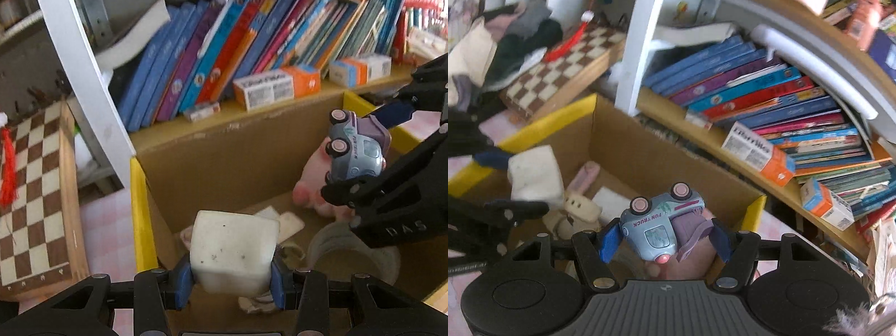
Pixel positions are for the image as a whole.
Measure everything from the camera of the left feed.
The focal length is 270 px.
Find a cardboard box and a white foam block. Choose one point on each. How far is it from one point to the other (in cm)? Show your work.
Cardboard box: at (232, 161), depth ≈ 27.1 cm
White foam block: at (234, 249), depth ≈ 13.7 cm
Offset across the image ≈ 6.1 cm
Depth offset = 27.1 - 13.7 = 13.4 cm
Straight-line distance = √(offset across the image² + depth offset²) = √(6.1² + 13.4²) = 14.7 cm
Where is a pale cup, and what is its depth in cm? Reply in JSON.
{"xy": [351, 251], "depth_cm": 25.1}
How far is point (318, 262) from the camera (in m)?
0.249
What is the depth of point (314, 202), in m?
0.264
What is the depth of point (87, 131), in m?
0.393
